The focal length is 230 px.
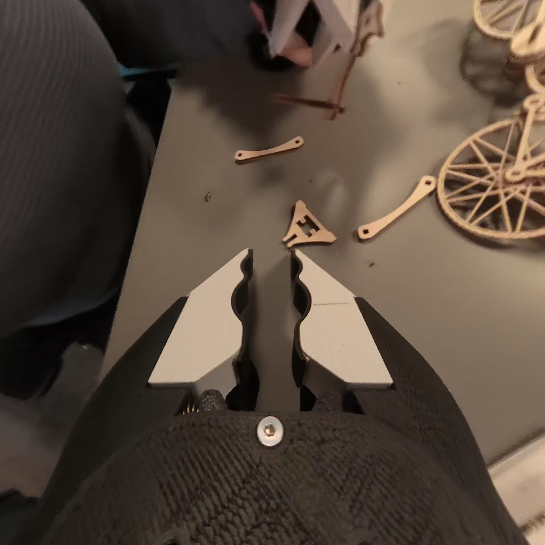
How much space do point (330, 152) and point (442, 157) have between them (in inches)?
2.79

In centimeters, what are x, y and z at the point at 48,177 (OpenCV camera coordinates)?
(-16.4, -6.9, 16.7)

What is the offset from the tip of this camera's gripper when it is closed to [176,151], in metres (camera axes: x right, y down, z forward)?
(-0.089, -0.100, 0.060)

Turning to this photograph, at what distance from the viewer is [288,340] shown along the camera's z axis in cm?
14.3

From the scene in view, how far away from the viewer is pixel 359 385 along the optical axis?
6.3 centimetres

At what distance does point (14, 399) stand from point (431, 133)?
0.544 meters

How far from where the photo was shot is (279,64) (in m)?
0.201

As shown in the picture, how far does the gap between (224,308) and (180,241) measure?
0.118 m

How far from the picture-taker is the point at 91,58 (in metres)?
0.178

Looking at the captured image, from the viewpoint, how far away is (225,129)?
20.3cm

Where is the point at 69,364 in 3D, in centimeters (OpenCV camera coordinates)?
(-90.2, 40.7, 101.4)

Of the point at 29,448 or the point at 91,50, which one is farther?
the point at 29,448

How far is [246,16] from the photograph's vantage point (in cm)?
17.4

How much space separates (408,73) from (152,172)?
0.732 ft

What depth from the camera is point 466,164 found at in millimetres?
140

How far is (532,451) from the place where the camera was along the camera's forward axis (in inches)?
3.83

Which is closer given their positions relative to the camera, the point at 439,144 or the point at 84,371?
the point at 439,144

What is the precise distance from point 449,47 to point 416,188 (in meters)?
0.116

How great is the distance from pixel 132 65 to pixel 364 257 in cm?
32.5

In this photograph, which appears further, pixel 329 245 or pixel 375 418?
pixel 329 245

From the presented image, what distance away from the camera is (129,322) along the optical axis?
0.589 ft

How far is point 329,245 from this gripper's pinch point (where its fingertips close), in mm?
39

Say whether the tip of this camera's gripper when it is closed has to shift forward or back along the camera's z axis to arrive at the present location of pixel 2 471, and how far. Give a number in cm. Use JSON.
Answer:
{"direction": "forward", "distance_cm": 83.0}

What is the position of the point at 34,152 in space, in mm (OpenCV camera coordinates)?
(-164, -82, 158)

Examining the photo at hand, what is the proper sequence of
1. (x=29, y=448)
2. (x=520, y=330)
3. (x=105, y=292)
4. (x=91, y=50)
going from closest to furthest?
1. (x=520, y=330)
2. (x=91, y=50)
3. (x=105, y=292)
4. (x=29, y=448)

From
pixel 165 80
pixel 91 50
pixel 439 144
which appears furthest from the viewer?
pixel 165 80

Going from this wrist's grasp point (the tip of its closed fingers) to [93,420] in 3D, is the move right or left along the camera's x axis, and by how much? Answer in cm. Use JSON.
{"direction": "left", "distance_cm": 4.3}
